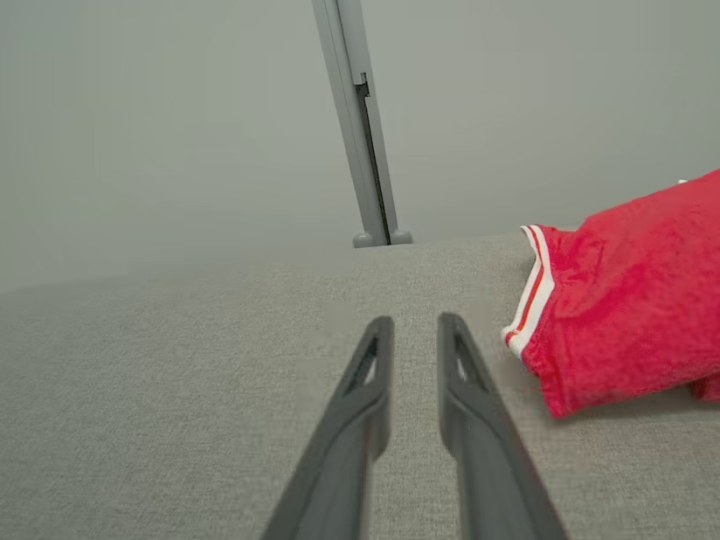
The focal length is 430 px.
Operator: So how far away from us is point (4, 401) in this picture? Answer in a sentence.
Robot: Point (4, 401) has a depth from the camera of 0.343 m.
Operator: Is point (235, 418) nearer the camera than point (580, 17) is?
Robot: yes
Operator: Could you estimate how far point (148, 151) is from the camera? Answer in a sentence.
Robot: From the viewpoint of this photo, point (148, 151) is 0.785 m away.
Operator: Point (711, 238) is how far from the camera? Answer in a sentence.
Robot: Measured from the camera, point (711, 238) is 0.207 m away.
Operator: In this image, which is closer: point (187, 216) or point (530, 57)? Answer in a sentence.
Robot: Weighing point (187, 216) against point (530, 57) for camera distance, the nearer is point (530, 57).
Operator: Straight-line distance, point (711, 238) to point (580, 17)? Answer in a sentence.
Robot: The segment joining point (711, 238) and point (580, 17) has a length of 0.495 m.
